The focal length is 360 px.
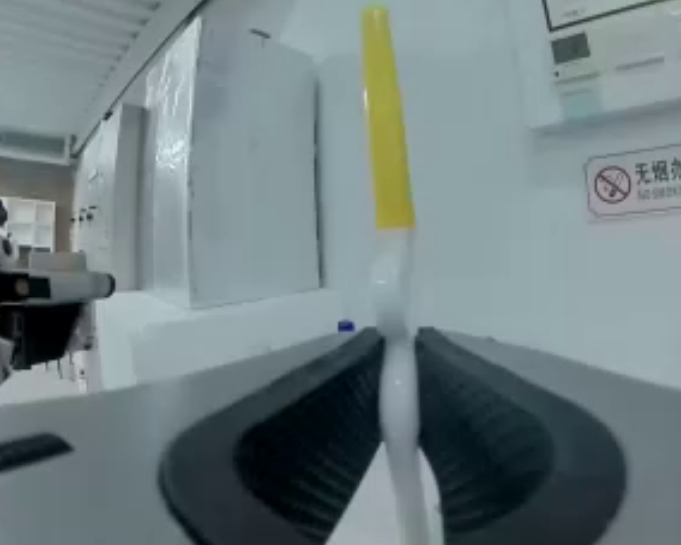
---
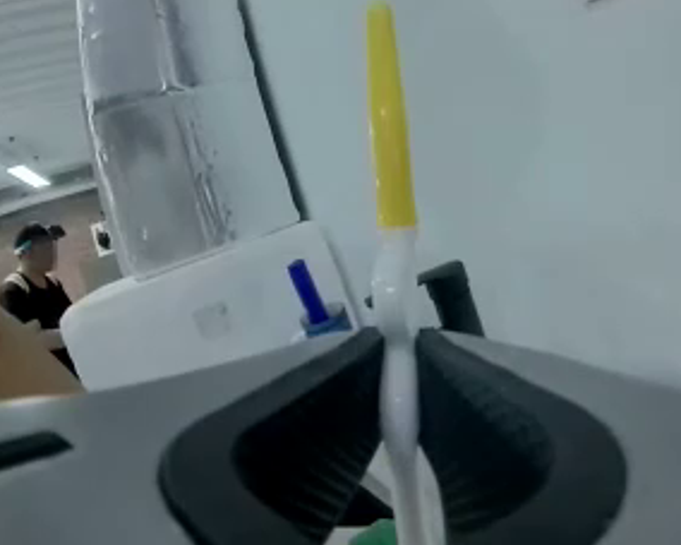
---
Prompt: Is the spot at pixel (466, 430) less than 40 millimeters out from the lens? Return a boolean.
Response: false

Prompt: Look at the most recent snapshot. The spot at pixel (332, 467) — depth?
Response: 96 millimeters

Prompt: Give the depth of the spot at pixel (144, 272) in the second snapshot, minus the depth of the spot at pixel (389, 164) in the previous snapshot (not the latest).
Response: 569 millimeters

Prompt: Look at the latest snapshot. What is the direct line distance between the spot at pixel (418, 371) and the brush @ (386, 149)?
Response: 70 millimeters

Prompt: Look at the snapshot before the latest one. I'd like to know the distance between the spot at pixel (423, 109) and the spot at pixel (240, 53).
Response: 485 millimeters

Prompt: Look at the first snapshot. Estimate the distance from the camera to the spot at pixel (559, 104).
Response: 501 millimeters

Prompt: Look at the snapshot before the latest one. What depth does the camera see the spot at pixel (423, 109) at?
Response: 744 millimeters

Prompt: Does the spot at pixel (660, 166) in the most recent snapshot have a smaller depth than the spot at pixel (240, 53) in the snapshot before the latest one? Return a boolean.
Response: true

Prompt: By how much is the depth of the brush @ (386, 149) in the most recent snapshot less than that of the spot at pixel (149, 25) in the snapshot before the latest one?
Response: 1898 millimeters

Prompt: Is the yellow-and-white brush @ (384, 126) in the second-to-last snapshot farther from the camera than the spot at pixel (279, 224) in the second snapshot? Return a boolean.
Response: false

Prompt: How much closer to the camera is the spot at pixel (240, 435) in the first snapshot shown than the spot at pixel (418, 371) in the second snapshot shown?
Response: 44 millimeters

